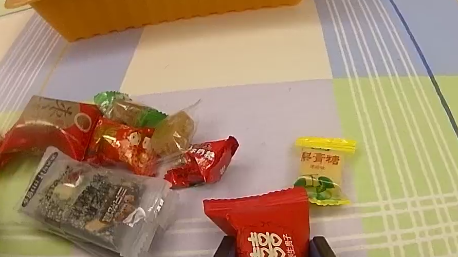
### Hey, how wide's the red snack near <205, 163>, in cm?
2.0

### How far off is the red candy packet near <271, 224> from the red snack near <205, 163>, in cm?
5.9

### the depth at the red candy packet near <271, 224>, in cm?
13.8

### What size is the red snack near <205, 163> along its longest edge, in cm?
3.4

